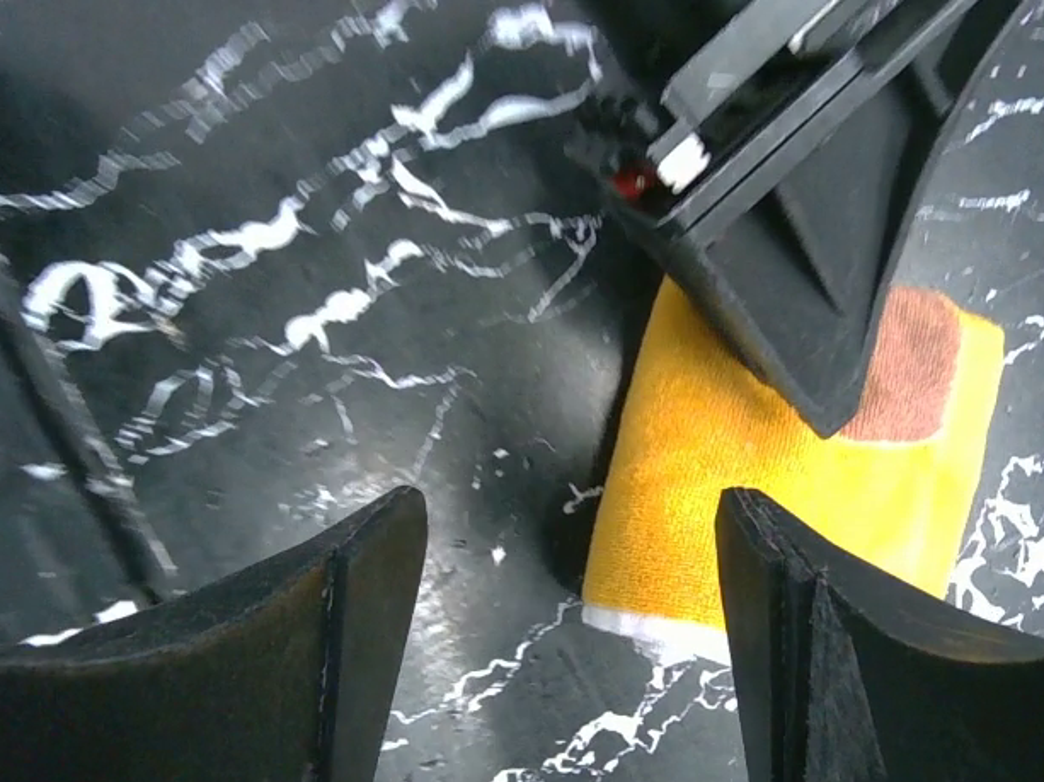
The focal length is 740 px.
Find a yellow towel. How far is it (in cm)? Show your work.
Position in the image: (877, 484)
Opposite edges: (619, 437), (967, 512)
Size in pixels = √((967 - 619)² + (512 - 437)²) = 356 px
Real size ≈ 12.2 cm
Depth = focal length × real size / size in pixels = 740 × 12.2 / 356 = 25.4 cm
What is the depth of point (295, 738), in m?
0.084
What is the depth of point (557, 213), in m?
0.251
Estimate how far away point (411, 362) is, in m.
0.247
